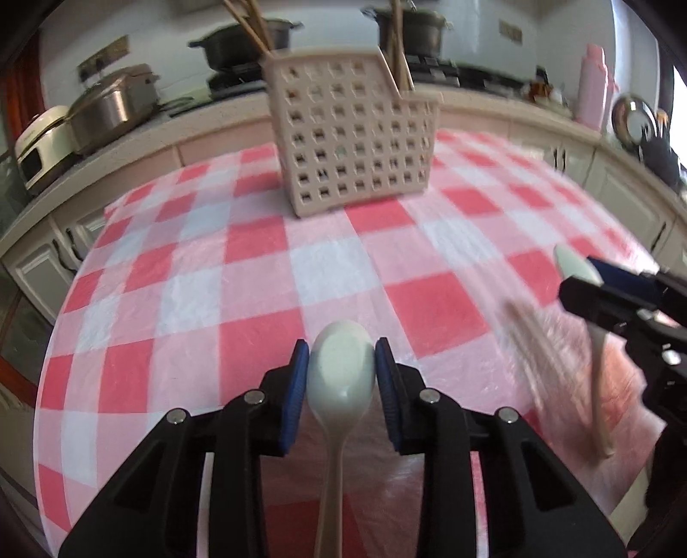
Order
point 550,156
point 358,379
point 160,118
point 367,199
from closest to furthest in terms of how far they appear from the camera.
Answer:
point 358,379 < point 367,199 < point 160,118 < point 550,156

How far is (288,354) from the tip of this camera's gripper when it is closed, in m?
0.04

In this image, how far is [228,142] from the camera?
1.250ft

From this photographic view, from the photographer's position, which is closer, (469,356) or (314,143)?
(469,356)

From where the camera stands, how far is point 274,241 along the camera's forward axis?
0.718 ft

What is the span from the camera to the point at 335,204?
0.24 m

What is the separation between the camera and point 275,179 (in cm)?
30.5

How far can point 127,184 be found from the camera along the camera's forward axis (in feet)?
1.17

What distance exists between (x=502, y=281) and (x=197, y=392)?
0.736 ft

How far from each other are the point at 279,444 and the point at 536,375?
0.500ft

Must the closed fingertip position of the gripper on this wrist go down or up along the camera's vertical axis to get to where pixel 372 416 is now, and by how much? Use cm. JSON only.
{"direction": "down", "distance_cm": 3.3}

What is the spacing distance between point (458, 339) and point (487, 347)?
0.066 feet

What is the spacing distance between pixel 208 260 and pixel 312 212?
0.339ft

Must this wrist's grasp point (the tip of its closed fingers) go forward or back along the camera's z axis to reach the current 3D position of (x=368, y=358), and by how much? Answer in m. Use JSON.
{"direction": "back", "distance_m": 0.019}

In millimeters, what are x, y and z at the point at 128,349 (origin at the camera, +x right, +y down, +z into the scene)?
(-162, 51, 147)

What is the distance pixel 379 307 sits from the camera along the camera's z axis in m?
0.17

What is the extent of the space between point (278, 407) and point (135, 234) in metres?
0.31

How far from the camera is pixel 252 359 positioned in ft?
0.48

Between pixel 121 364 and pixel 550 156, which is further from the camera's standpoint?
pixel 550 156

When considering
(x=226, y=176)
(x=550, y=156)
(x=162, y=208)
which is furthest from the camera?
(x=550, y=156)

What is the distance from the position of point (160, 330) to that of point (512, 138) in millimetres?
793

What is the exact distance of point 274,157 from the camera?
363mm

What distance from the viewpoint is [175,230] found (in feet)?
0.81

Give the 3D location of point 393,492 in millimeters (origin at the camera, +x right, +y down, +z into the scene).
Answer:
(24, 99, 94)

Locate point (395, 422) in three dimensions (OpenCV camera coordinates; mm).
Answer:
(17, 44, 73)

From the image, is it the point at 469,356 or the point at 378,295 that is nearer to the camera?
the point at 469,356

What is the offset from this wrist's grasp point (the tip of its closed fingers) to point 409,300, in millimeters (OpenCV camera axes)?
(45, -23, 40)
